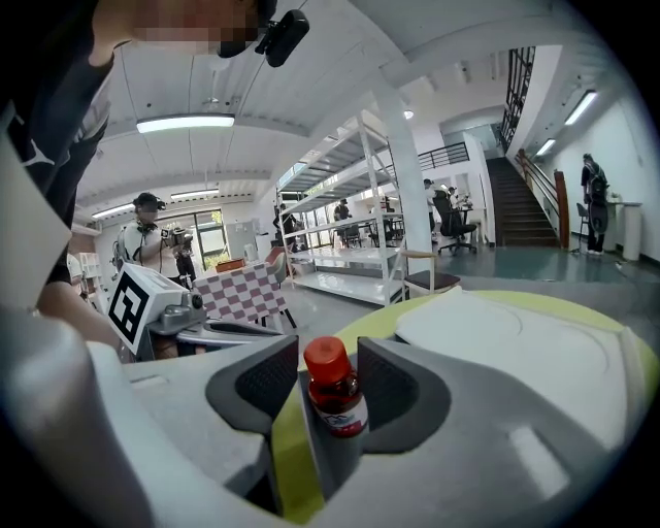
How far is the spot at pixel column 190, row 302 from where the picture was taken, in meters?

The spot at pixel column 190, row 302 has a depth from the camera of 0.145 m.

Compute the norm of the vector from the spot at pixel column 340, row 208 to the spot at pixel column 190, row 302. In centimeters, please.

The spot at pixel column 340, row 208 and the spot at pixel column 190, row 302 are 402.7 cm apart.

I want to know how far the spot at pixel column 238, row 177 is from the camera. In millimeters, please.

From where the picture was taken, the spot at pixel column 238, row 177 is about 3311 mm away.

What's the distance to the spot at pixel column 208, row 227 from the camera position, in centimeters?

The z-distance from the camera to the spot at pixel column 208, row 227 is 448.6 cm.

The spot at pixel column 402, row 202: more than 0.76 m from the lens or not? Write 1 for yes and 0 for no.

1

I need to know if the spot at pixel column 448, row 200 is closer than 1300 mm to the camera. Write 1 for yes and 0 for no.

0

